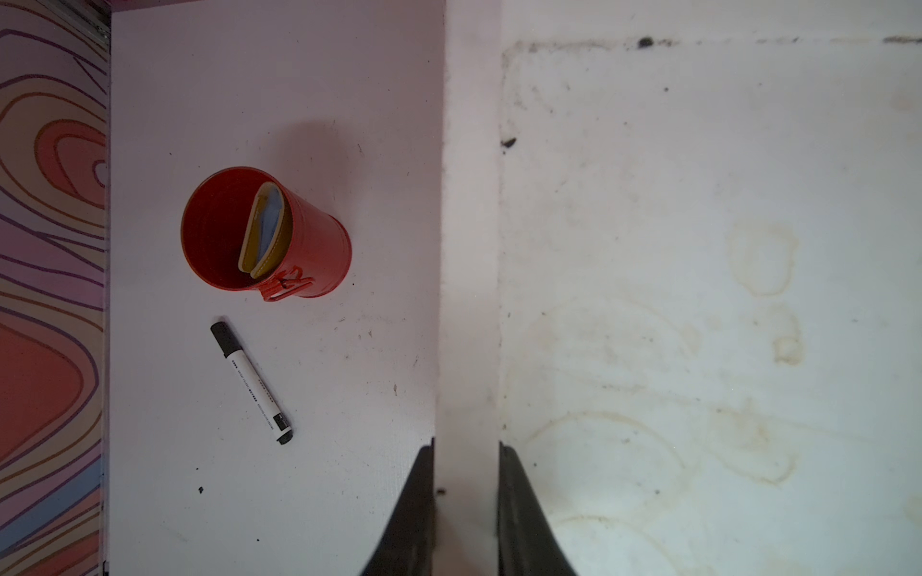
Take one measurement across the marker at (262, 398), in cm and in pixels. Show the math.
Actual size ~ 14.7 cm
Opposite edges: (216, 322), (288, 441)
Apparent size = sqrt((288 - 216)**2 + (441 - 322)**2) = 139 px
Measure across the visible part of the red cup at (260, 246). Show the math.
Actual size ~ 8.8 cm
Opposite edges: (231, 290), (296, 194)
Apparent size = sqrt((296 - 231)**2 + (290 - 194)**2) = 116 px
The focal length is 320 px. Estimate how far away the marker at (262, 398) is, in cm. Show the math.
Distance from the camera = focal length * actual size / apparent size = 320 * 14.7 / 139 = 33.8 cm
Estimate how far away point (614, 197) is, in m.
0.106
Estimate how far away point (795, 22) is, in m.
0.106
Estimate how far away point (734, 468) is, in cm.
10.0
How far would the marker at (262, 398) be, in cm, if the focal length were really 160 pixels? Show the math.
Distance from the camera = focal length * actual size / apparent size = 160 * 14.7 / 139 = 16.9 cm
